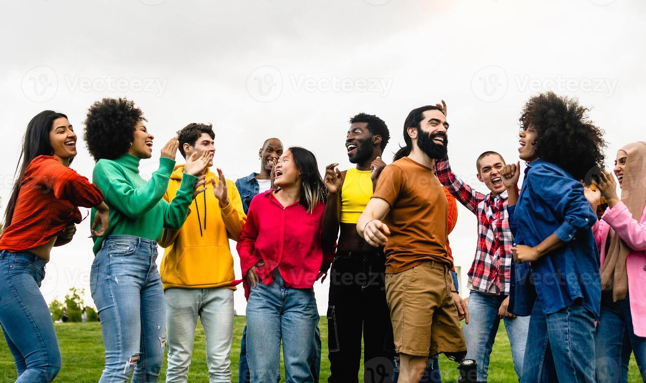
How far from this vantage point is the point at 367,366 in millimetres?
5340

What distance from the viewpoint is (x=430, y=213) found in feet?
15.9

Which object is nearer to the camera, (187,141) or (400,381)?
(400,381)

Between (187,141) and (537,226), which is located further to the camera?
(187,141)

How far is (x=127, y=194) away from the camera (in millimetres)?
4797

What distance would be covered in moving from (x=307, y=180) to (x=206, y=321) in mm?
1593

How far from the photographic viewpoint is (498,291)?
606cm

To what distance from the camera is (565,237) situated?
4.16 m

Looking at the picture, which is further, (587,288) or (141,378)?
(141,378)

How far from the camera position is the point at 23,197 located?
471 cm

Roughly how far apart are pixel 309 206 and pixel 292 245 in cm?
40

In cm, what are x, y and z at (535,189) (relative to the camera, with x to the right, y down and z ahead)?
(152, -2, 440)

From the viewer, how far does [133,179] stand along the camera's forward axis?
17.1 ft

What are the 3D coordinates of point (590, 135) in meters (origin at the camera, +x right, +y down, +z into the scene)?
(2.02, -0.42, 4.65)

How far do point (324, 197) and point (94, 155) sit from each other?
6.70 ft

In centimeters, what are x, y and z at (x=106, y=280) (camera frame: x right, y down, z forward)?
(-162, 66, 466)

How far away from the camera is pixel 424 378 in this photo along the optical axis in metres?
5.43

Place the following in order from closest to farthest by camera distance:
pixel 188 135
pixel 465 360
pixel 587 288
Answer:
pixel 587 288, pixel 465 360, pixel 188 135

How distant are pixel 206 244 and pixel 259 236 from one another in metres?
0.62

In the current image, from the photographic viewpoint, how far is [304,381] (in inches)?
204

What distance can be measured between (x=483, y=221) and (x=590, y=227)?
83.7 inches

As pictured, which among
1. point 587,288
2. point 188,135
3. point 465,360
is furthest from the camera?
point 188,135

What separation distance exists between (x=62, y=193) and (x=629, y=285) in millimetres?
4391
